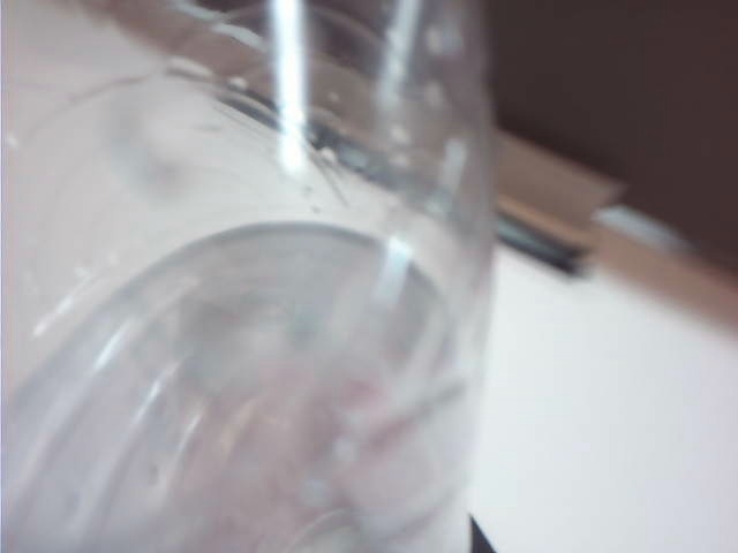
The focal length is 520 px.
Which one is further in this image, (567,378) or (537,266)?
(537,266)

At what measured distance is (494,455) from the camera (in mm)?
286

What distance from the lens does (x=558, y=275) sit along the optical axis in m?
0.442

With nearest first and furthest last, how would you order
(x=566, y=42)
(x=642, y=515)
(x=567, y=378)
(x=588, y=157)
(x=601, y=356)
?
(x=642, y=515), (x=567, y=378), (x=601, y=356), (x=566, y=42), (x=588, y=157)

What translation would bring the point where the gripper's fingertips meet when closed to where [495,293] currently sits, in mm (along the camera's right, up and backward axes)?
(100, 23, -304)

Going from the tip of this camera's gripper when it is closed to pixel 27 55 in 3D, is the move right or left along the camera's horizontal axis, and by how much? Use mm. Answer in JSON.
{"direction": "left", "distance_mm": 288}

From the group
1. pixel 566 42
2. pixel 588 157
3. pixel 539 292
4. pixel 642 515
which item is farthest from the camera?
pixel 588 157

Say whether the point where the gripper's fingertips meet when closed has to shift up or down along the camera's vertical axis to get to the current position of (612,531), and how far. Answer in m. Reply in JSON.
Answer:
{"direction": "down", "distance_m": 0.094}

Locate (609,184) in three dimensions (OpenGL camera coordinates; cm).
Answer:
(21.4, 8.2, -48.1)

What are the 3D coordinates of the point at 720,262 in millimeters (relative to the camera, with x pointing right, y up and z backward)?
(343, 13, -524)

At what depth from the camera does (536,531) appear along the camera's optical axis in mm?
258

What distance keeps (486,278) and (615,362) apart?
0.359 feet

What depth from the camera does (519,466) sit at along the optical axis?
285 mm

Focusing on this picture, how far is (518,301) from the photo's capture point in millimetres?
399

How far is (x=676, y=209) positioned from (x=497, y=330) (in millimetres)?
263

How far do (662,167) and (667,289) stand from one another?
11.3 centimetres

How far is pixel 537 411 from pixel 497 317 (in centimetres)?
8.0

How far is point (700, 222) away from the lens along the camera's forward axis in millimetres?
503

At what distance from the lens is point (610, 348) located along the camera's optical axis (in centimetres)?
38.6

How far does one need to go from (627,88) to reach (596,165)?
74 millimetres

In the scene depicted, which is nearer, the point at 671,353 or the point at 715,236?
the point at 671,353

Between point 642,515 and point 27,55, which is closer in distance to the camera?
point 642,515

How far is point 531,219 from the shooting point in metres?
0.504

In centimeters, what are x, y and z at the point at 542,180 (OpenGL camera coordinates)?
(15.8, 9.0, -49.9)

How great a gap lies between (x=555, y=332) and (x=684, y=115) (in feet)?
0.778

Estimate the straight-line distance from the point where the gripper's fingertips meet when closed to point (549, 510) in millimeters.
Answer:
215

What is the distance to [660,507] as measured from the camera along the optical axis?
0.943 feet
